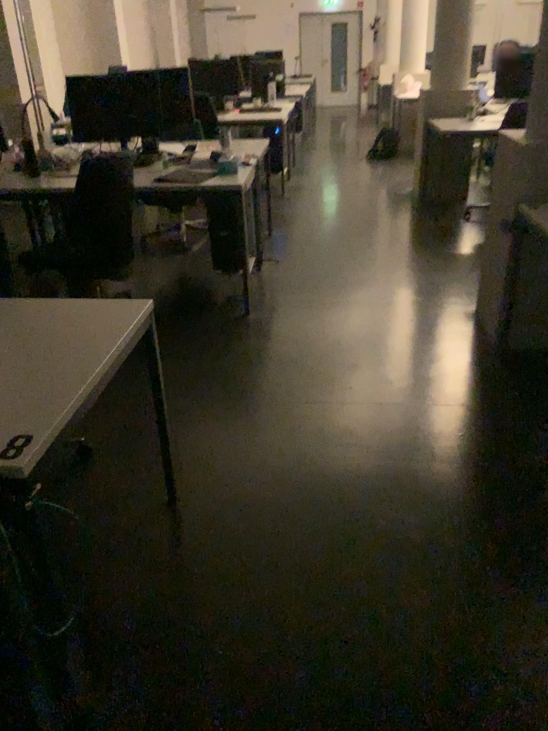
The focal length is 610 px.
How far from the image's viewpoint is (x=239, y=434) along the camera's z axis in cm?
243

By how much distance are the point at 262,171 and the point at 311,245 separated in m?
0.81

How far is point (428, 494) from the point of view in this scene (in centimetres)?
207

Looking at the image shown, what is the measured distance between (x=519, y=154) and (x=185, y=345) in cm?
182

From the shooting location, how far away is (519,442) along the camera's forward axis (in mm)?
2309

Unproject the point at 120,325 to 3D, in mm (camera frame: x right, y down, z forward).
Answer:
(-405, -85, 1614)

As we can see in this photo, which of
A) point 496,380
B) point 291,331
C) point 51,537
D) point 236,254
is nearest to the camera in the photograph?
point 51,537

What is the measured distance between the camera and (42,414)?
1.24 metres

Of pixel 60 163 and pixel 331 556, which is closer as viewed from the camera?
pixel 331 556

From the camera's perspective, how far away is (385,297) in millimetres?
3643

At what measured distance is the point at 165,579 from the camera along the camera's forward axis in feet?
5.85

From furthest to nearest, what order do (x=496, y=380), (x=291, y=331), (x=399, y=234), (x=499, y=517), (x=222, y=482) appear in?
1. (x=399, y=234)
2. (x=291, y=331)
3. (x=496, y=380)
4. (x=222, y=482)
5. (x=499, y=517)

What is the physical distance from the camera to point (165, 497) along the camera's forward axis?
2.11 metres

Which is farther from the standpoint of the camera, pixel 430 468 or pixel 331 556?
pixel 430 468

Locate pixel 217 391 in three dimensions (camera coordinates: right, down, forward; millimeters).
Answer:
(-251, 151, 2740)

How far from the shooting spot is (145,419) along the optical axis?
2557 millimetres

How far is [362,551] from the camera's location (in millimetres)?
1850

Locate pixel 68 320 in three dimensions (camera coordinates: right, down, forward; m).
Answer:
(-0.56, -0.10, 1.67)

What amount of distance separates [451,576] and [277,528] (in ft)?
1.78

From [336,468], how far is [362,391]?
56cm

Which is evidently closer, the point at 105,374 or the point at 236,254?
the point at 105,374

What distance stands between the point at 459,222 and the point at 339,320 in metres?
1.97

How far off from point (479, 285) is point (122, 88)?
248cm
